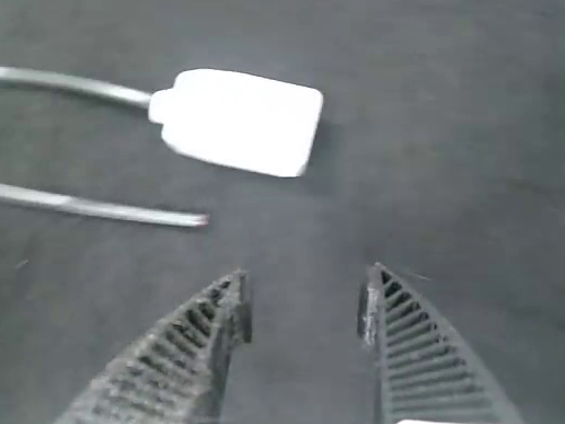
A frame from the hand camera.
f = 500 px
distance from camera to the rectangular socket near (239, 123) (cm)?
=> 17.4
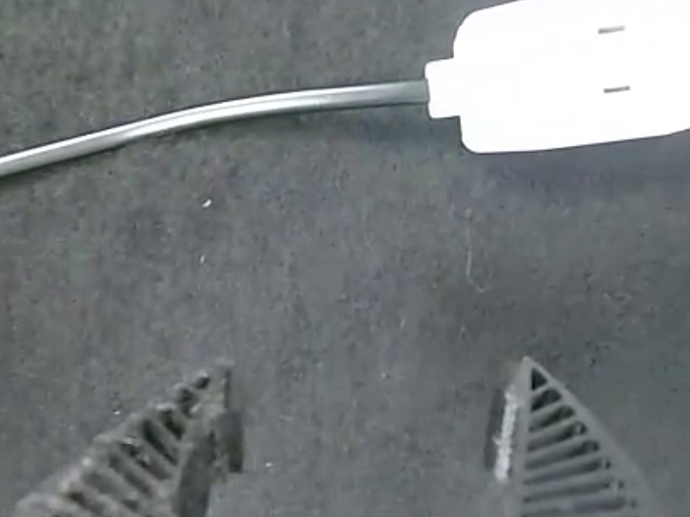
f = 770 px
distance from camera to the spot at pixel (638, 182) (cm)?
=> 17.9
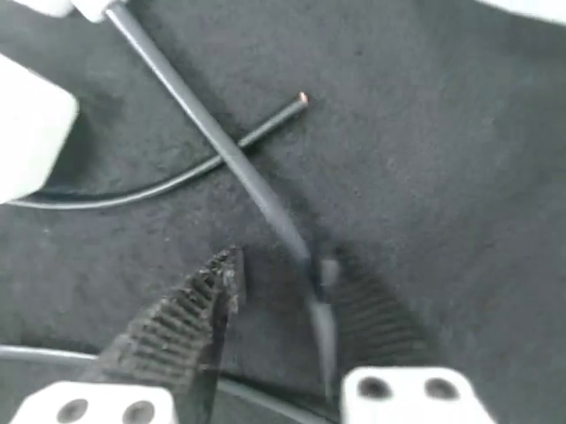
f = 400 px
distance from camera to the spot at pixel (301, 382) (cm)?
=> 13.5
